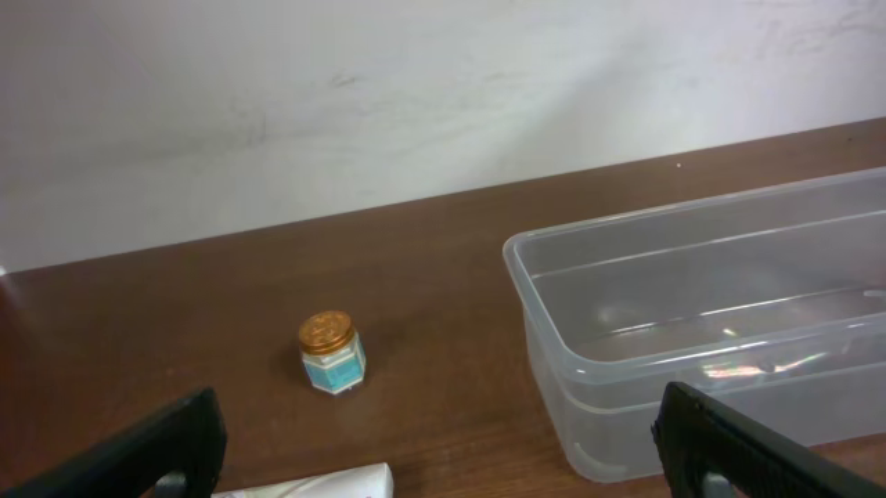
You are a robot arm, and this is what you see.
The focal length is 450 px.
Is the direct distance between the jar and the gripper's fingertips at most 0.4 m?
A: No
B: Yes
B
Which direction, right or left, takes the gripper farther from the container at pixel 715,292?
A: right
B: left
B
